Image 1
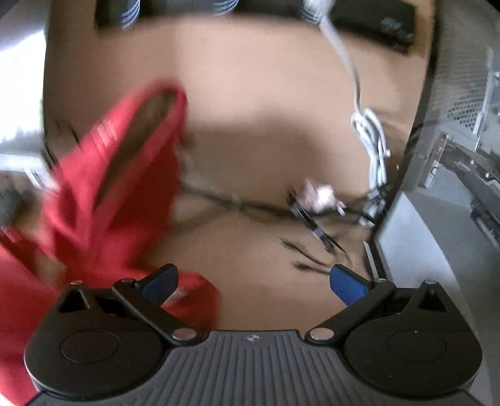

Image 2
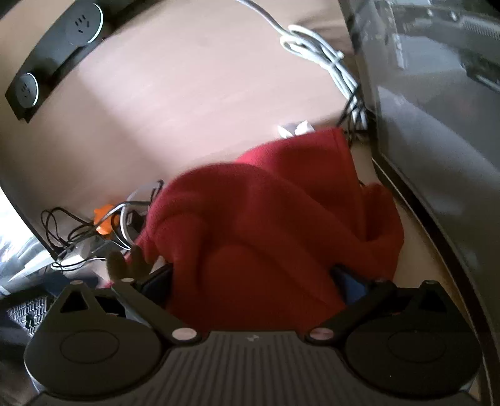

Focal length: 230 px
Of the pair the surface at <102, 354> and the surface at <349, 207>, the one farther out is the surface at <349, 207>.
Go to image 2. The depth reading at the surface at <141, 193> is 0.336 meters.
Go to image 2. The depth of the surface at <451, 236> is 0.128 meters.
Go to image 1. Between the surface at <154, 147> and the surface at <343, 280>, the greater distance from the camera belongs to the surface at <154, 147>.
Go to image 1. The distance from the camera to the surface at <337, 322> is 0.063 meters.
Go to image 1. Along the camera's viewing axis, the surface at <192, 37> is 0.228 meters out.
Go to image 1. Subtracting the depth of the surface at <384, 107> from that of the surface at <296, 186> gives 0.087 meters.
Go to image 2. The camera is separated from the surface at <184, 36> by 0.201 meters.
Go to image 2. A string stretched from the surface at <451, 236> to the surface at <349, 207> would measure 0.088 meters.
